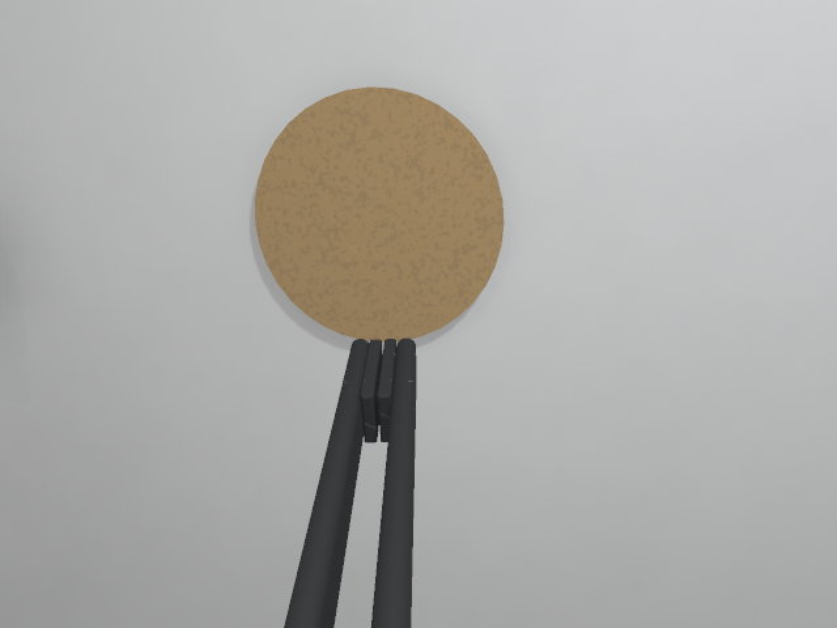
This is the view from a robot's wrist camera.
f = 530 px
What is the distance that the fingertips are from point column 553, row 22? (in cm) Just the number.
Answer:
14.7
Is the gripper going to be short of the coaster seen at column 379, row 213 even after moving 30 cm in the direction it points? Write 1 for yes and 0 for no.
Answer:
0
What left-right and up-down translation of the end effector aligns it with the coaster seen at column 379, row 213, leaving depth alone? (in cm)
Answer:
left: 0.9, up: 0.1
Using the camera on the wrist, should the hand be nudged up or down to point right at point column 832, row 467?
Answer:
down
Gripper pointing at point column 569, row 314 with under 3 cm of offset from its axis? Write 1 for yes and 0 for no.
Answer:
0
In the approach direction, what's the distance between the fingertips and point column 832, row 467? (in cm) Just the number.
Answer:
7.5
